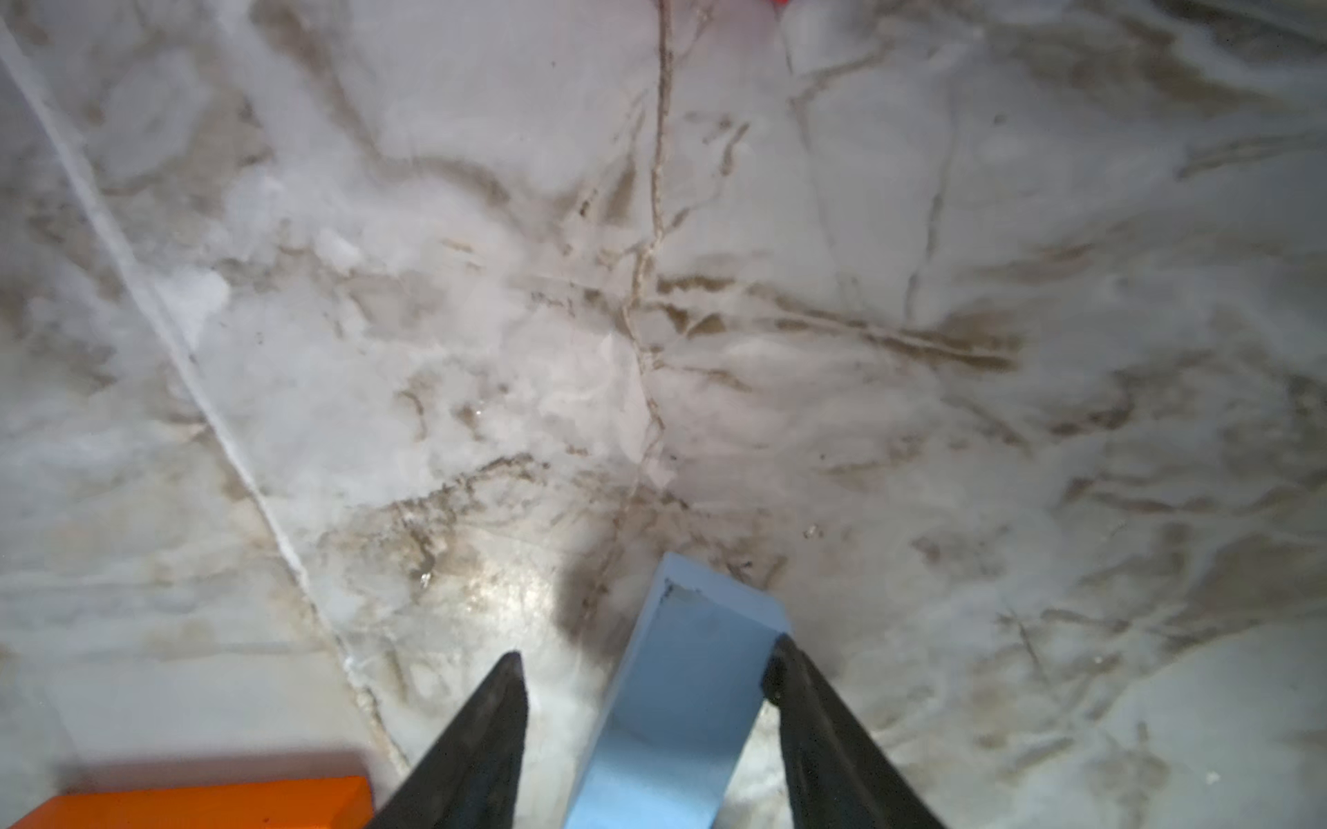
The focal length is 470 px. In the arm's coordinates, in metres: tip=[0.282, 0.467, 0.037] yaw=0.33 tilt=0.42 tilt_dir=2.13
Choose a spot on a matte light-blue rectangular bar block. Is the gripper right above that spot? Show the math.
Matte light-blue rectangular bar block: at (682, 702)
Where the gripper would land: (657, 677)
Gap right in the image: about 0.005 m
Gap up in the image: about -0.004 m
Image right, in the arm's axes = (cos(yaw), sin(yaw)) = (cos(0.33), sin(0.33)) = (0.946, 0.324)
Image up, in the arm's axes = (-sin(yaw), cos(yaw)) = (-0.324, 0.946)
Move = gap right * image right + gap up * image up = 0.005 * (0.946, 0.324) + (-0.004) * (-0.324, 0.946) = (0.006, -0.002) m
Goal = tip + move = (0.282, 0.467) + (0.006, -0.002) = (0.288, 0.465) m
Distance to move = sqrt(0.006^2 + (-0.002)^2) = 0.006 m
Lined up (within 0.02 m)? 0.006 < 0.02, so yes
